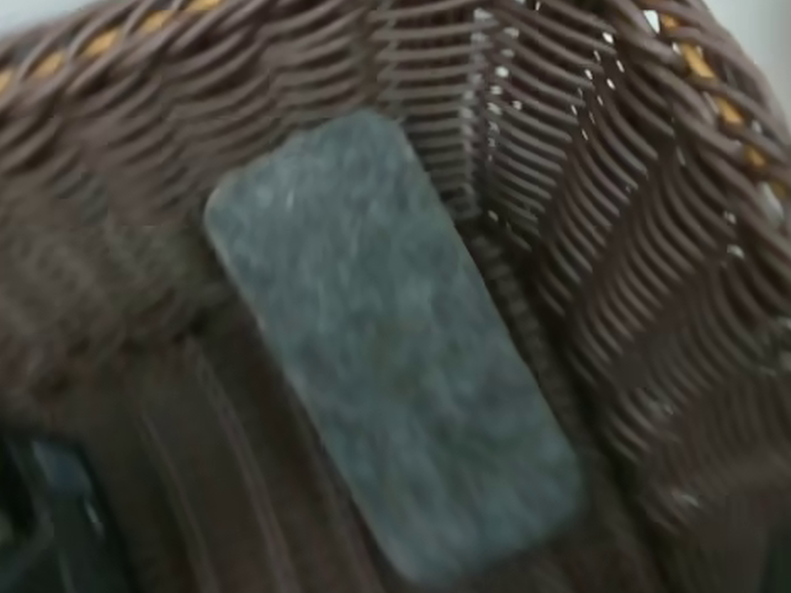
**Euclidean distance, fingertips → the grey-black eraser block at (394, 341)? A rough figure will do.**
My estimate: 15cm.

